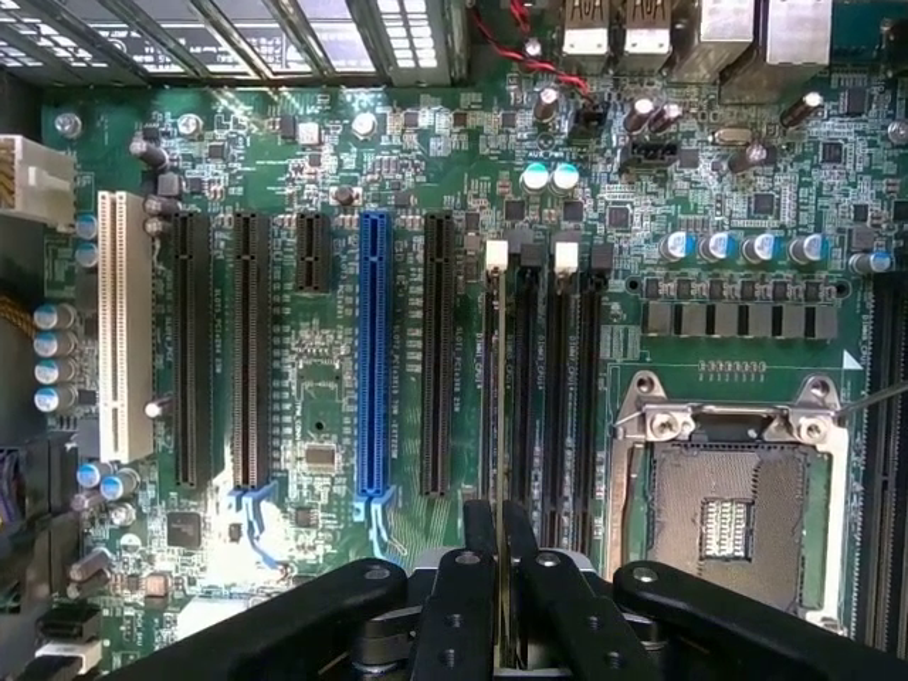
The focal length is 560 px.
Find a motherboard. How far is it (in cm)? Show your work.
Position in the image: (392, 305)
Opposite edges: (70, 380), (869, 341)
Size in pixels = √((869 − 70)² + (380 − 341)²) = 800 px
Real size ≈ 26.5 cm
Depth = focal length × real size ÷ size in pixels = 560 × 26.5 ÷ 800 = 18.6 cm
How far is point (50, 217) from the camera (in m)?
0.177
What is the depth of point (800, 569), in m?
0.181
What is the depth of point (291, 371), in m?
0.188
